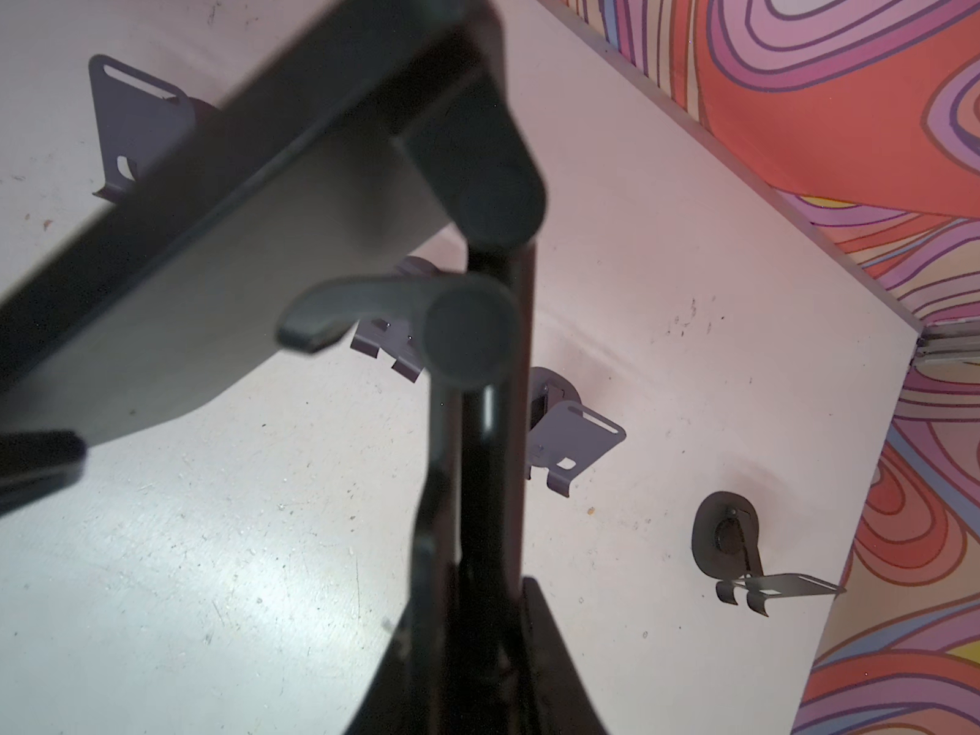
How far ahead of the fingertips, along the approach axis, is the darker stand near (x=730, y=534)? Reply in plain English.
To be level with the darker stand near (x=730, y=534), the gripper must still advance 9.6 inches.
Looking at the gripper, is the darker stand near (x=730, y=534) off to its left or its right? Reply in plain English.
Horizontally, the darker stand near (x=730, y=534) is offset from the gripper to the right.
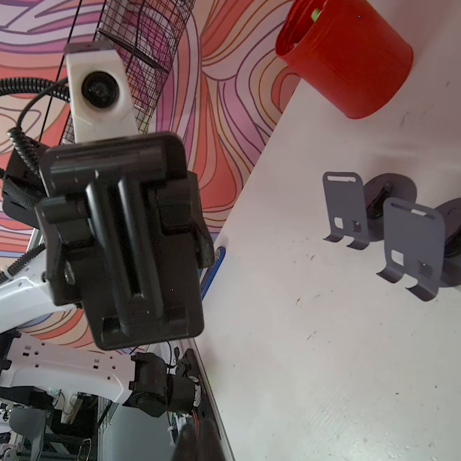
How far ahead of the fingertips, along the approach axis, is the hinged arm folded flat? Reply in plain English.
To be level with the hinged arm folded flat, the gripper must still advance 3.0 inches.
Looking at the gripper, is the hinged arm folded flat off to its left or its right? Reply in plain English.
Horizontally, the hinged arm folded flat is offset from the gripper to the left.
